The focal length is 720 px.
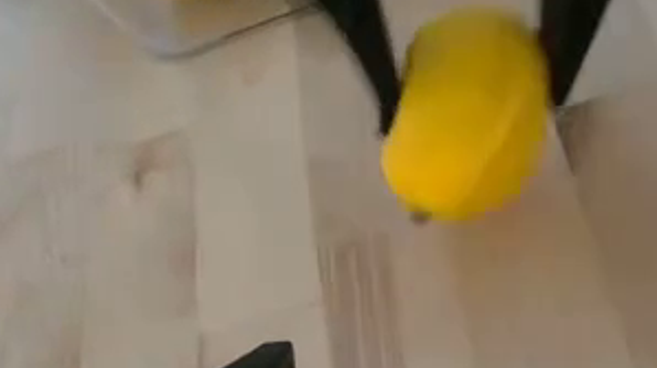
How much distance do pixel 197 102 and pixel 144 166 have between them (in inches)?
1.47

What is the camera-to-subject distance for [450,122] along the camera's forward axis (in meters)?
0.20

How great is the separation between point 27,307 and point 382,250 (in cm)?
14.6

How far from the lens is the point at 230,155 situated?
306 mm

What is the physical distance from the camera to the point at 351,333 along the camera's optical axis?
240 mm

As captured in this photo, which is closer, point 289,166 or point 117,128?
point 289,166

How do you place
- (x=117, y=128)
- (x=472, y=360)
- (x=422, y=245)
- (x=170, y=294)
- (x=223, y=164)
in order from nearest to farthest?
(x=472, y=360)
(x=422, y=245)
(x=170, y=294)
(x=223, y=164)
(x=117, y=128)

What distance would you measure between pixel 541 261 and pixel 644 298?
0.04 meters

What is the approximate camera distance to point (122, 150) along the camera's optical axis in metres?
0.33

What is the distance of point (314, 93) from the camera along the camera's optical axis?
0.31 m

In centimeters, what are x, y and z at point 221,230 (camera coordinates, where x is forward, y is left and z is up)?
(28.5, 4.1, -1.9)

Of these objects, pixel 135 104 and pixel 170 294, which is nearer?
pixel 170 294

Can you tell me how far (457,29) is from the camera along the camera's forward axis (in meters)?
0.21

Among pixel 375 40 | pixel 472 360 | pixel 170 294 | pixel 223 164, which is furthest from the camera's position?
pixel 223 164

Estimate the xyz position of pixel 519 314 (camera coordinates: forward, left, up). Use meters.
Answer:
(0.224, -0.062, -0.042)

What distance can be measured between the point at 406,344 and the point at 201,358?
7.5cm

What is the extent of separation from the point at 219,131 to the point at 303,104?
0.125 ft

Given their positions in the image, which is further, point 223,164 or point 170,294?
point 223,164

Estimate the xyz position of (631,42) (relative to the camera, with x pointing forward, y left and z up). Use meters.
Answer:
(0.272, -0.118, 0.055)

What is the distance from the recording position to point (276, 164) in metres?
0.30

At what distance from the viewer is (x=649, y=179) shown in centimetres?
23.5

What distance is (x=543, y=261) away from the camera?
0.23m

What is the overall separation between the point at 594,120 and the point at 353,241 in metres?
0.10
